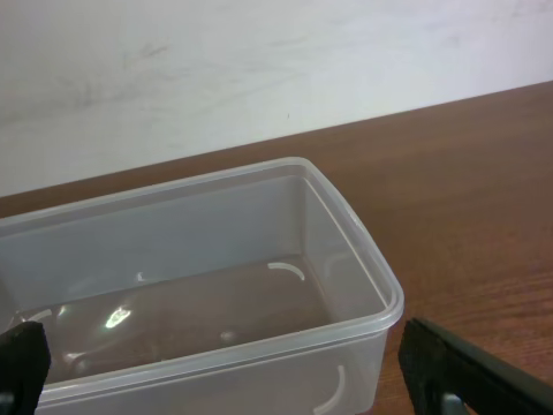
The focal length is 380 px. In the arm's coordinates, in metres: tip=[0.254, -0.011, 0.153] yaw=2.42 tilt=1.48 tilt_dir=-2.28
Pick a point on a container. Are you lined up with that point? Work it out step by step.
Container: pixel (371, 277)
Going straight down, the gripper lands: below the picture
Gap right in the picture: about 0.067 m
Gap up in the picture: about 0.091 m
Picture right, in the arm's axes = (cos(yaw), sin(yaw)) = (cos(2.42), sin(2.42)) = (-0.751, 0.661)
Picture up, in the arm's axes = (-sin(yaw), cos(yaw)) = (-0.661, -0.751)
Move = gap right * picture right + gap up * picture up = 0.067 * (-0.751, 0.661) + 0.091 * (-0.661, -0.751) = (-0.110, -0.024) m
New position = tip + move = (0.254, -0.011) + (-0.110, -0.024) = (0.144, -0.035) m
Distance to move = sqrt((-0.110)^2 + (-0.024)^2) = 0.113 m
Lined up (within 0.02 m)? 0.113 >= 0.02, so no
